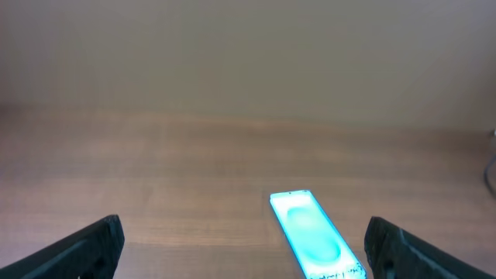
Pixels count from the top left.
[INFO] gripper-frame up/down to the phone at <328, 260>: 177 millimetres down
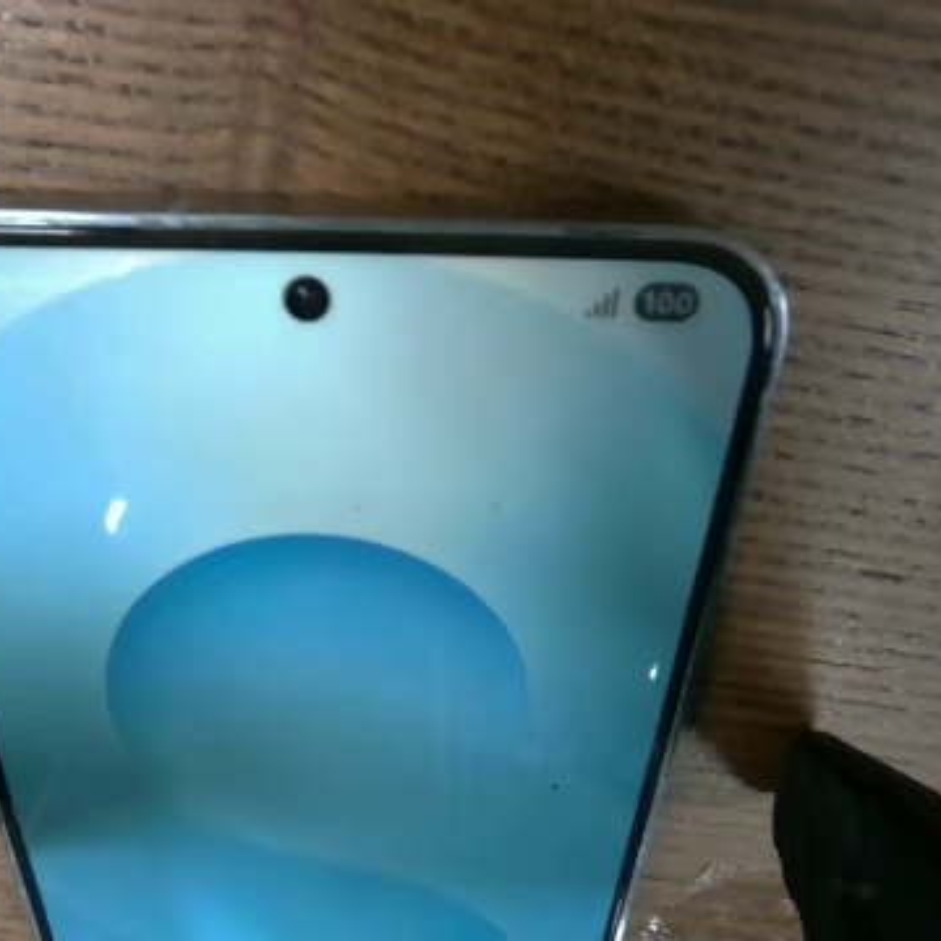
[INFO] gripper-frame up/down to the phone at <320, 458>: 42 millimetres up
